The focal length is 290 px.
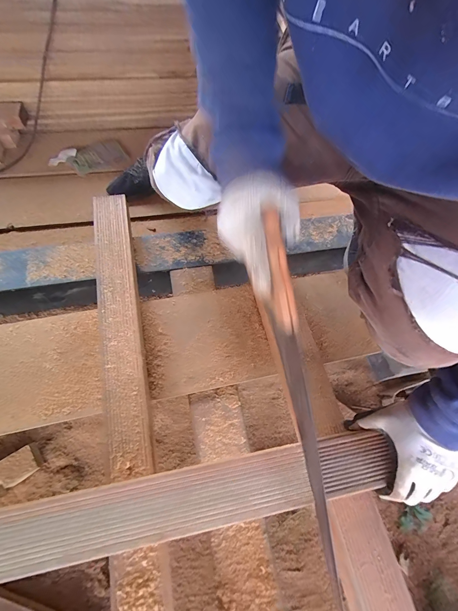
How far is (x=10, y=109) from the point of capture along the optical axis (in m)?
0.852

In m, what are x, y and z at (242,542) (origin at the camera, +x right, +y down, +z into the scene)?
(0.020, 0.349, 0.421)

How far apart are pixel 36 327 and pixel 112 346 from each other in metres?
0.172

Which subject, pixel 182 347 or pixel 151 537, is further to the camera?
pixel 182 347

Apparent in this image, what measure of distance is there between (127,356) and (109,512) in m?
0.212

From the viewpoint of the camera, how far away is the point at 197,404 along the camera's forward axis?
500 mm

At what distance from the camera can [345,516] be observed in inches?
15.79

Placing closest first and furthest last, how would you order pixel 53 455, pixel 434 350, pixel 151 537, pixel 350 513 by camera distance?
pixel 434 350, pixel 151 537, pixel 350 513, pixel 53 455

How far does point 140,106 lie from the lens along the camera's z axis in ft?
2.998

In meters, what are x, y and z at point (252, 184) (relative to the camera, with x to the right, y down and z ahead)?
(0.026, -0.135, 0.319)

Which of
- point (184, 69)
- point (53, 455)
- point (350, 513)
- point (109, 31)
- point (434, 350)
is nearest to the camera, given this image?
point (434, 350)

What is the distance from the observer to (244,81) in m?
0.320

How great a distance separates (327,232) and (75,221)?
67.2 cm

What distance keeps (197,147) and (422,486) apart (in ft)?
1.807

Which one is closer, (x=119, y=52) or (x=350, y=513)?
(x=350, y=513)

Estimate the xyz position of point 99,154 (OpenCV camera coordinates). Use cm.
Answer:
(-39.9, -46.5, 87.8)

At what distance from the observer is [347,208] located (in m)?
0.867

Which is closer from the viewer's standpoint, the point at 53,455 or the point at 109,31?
the point at 109,31

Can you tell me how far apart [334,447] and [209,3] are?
1.747ft

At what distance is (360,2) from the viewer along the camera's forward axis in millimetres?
193

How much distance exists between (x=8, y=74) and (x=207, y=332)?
0.979 meters

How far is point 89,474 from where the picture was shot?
3.944 feet

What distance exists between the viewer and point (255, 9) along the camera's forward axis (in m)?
0.287
